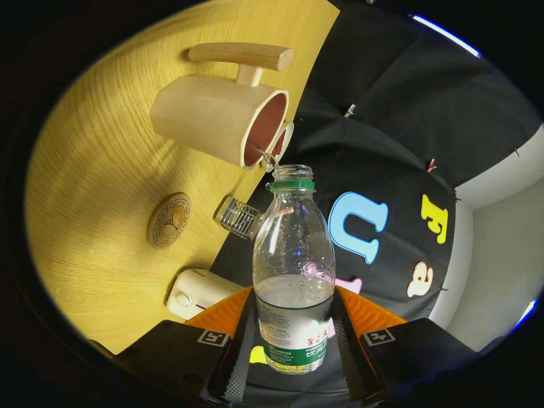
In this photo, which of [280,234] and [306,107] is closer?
[280,234]

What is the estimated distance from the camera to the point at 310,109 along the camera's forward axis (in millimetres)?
944

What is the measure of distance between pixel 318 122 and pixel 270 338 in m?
1.092

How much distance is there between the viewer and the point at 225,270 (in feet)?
2.093

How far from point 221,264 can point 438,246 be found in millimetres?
1245

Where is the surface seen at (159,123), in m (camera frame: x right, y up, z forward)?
(-0.106, 0.085, 0.132)

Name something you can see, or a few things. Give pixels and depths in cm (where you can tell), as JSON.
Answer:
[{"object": "clear plastic bottle", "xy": [293, 249]}, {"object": "yellow wooden table", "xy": [93, 170]}, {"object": "small glass jar", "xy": [239, 217]}, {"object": "beige cup", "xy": [220, 119], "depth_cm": 11.4}, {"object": "round wooden coaster", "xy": [169, 220], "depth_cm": 22.7}]

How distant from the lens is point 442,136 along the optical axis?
71.4cm

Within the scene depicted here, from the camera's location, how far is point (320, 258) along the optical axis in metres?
0.112

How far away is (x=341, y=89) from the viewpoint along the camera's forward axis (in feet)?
2.672

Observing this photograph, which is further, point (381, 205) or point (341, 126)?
point (341, 126)

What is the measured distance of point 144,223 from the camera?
0.184 m

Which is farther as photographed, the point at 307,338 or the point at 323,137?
the point at 323,137

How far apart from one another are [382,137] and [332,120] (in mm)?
353

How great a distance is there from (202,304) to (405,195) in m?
1.095

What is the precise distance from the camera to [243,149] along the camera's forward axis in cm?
12.6

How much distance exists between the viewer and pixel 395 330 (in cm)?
5.5

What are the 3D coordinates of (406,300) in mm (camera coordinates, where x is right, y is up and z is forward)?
(692, -588, 655)
